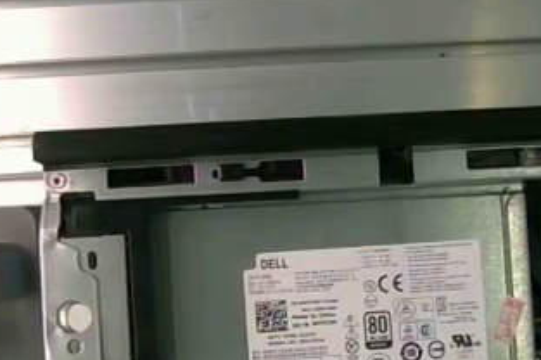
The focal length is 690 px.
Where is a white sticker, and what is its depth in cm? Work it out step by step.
Pixel: (367, 310)
Edge pixels: (247, 320), (482, 305)
Size in the image = √((482 - 247)² + (320 - 305)²) = 235 px
True size ≈ 7.6 cm
Distance = focal length × true size / size in the image = 690 × 7.6 / 235 = 22.3 cm
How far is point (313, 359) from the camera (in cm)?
21.9
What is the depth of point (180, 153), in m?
0.209
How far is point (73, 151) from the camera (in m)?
0.206
